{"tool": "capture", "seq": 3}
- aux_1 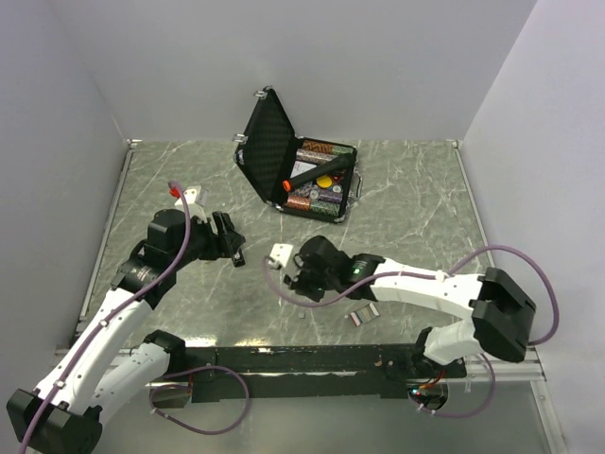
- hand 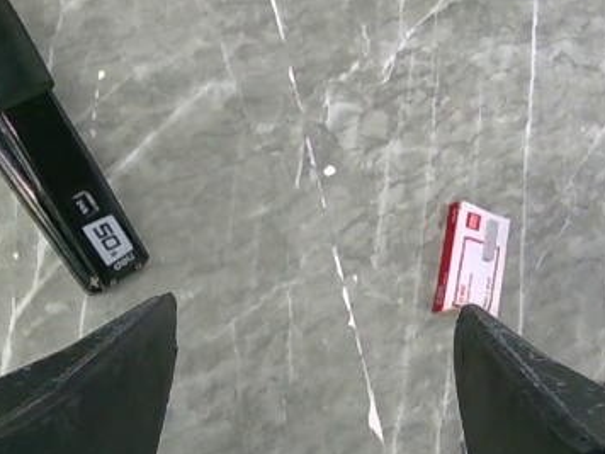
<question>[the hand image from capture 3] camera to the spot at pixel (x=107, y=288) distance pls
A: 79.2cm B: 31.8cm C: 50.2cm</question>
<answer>B</answer>
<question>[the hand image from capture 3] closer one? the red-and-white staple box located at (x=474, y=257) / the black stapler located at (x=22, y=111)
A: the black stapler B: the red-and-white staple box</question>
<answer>A</answer>
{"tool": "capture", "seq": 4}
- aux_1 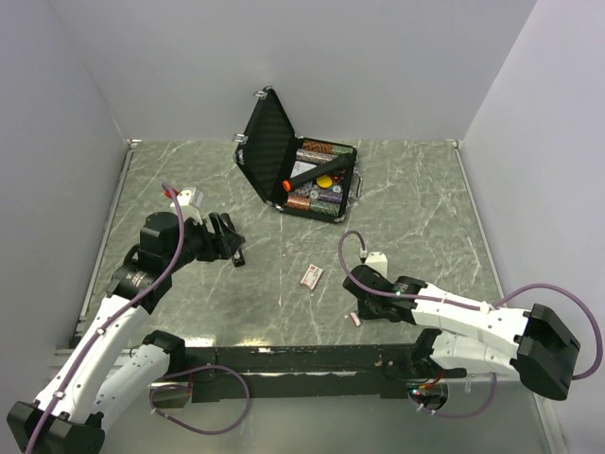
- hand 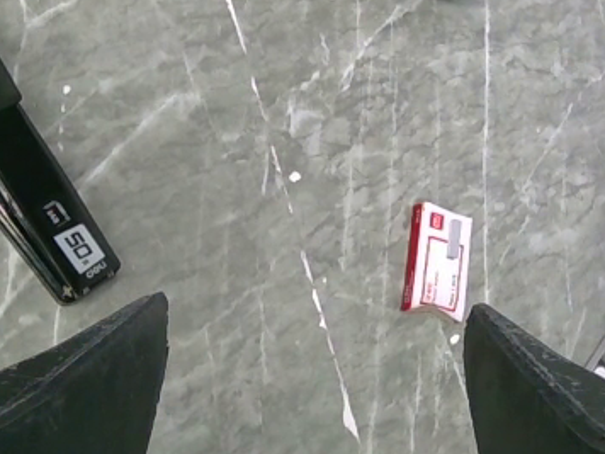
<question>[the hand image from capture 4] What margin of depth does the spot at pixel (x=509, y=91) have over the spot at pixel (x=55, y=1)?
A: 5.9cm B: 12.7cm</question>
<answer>B</answer>
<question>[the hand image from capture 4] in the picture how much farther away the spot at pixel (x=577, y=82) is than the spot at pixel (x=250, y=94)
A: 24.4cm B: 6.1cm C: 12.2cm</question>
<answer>C</answer>
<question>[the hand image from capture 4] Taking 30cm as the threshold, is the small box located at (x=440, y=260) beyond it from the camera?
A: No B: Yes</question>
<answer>B</answer>
